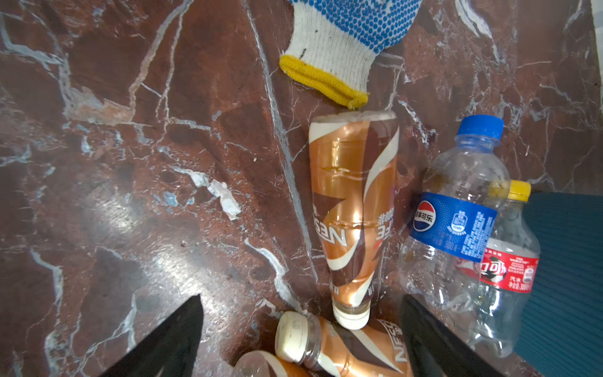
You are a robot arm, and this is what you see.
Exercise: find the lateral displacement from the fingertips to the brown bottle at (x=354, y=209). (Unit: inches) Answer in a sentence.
Centering the tool tip on the brown bottle at (x=354, y=209) calls for a sideways translation of 1.4 inches to the right.
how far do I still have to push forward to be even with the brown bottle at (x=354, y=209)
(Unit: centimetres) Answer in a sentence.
Ignoring sideways offset, the brown bottle at (x=354, y=209) is ahead of the fingertips along the gripper's axis by 4.9 centimetres.
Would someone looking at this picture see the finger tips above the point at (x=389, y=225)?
No.
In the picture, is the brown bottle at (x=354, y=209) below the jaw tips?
No.
